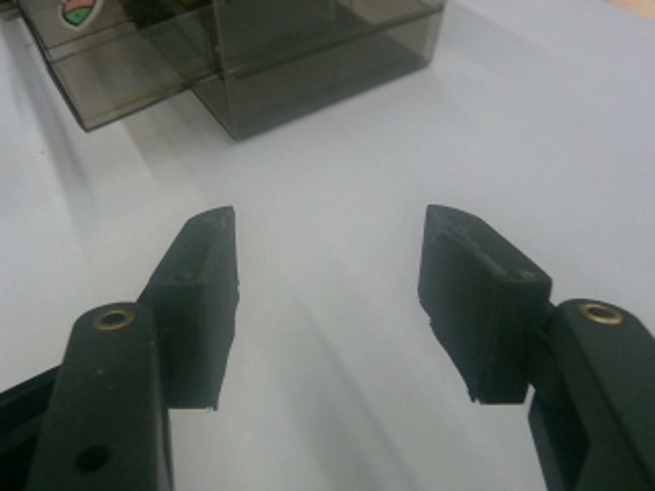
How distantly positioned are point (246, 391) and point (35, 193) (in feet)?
0.471

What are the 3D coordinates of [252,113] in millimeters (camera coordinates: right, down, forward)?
(-37, -66, 219)

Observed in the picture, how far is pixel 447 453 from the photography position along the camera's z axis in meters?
0.141

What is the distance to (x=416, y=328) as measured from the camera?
167mm

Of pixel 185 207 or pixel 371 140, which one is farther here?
pixel 371 140

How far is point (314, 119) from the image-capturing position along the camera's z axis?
240mm

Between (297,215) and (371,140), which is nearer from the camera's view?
(297,215)

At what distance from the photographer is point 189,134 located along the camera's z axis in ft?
0.756

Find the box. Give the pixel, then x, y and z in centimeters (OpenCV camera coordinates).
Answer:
[275, 52], at (-2.4, -8.9, 20.3)

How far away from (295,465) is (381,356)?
0.047m

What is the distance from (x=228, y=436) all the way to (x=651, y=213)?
0.664ft

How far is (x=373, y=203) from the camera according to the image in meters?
0.204

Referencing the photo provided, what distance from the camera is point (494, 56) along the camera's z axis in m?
0.285

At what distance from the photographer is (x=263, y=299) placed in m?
0.171

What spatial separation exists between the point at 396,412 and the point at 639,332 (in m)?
0.093

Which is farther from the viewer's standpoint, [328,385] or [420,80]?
[420,80]

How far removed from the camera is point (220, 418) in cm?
14.3

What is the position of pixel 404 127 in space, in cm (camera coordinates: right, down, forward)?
(4.0, -6.2, 23.8)
